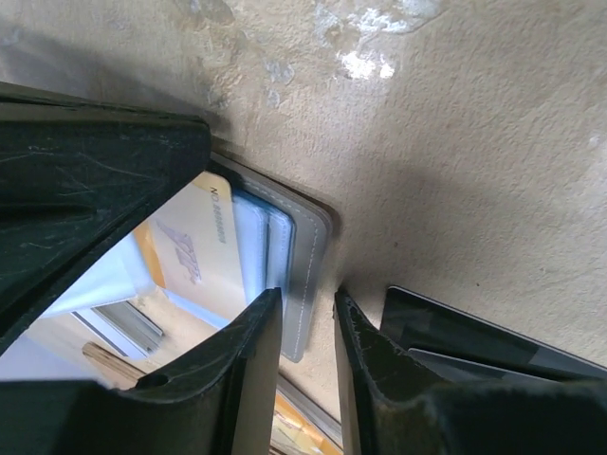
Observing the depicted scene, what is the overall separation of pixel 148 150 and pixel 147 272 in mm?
100

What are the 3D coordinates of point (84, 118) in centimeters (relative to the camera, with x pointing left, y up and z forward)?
(4.9, 2.4, 9.4)

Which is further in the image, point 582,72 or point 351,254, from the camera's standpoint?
point 351,254

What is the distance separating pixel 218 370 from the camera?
0.08m

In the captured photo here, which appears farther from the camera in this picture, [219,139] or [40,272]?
[219,139]

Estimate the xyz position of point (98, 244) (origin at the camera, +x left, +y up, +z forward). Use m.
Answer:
(0.053, -0.004, 0.109)

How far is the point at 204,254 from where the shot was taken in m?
0.15

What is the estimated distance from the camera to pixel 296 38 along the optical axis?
0.293 feet

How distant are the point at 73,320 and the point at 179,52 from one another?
404 mm

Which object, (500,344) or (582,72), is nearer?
(582,72)

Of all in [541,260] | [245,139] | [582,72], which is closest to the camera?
[582,72]

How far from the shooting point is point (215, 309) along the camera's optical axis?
0.18 metres

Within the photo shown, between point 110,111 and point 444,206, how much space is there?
0.284 feet

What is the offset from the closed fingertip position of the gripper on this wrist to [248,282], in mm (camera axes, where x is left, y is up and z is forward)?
(22, 5, 8)

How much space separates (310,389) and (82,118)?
186 millimetres

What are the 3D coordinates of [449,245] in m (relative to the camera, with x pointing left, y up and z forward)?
(-0.039, -0.005, 0.106)

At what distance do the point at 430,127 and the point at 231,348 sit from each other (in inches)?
2.55

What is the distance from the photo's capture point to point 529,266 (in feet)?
0.32

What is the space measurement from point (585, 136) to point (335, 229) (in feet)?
0.23

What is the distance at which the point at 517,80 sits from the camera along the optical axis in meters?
0.07

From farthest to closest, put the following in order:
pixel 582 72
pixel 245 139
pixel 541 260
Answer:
1. pixel 245 139
2. pixel 541 260
3. pixel 582 72

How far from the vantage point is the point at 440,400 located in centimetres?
3.2

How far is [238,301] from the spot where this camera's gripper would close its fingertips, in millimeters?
36

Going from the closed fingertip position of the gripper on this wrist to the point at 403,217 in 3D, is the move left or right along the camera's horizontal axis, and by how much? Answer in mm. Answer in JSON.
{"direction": "right", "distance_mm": 25}

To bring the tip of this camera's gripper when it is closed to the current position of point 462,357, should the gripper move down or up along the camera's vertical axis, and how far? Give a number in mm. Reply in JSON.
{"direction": "down", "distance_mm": 19}

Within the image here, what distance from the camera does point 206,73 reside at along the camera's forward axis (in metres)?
0.11

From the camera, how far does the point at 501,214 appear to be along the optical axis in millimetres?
92
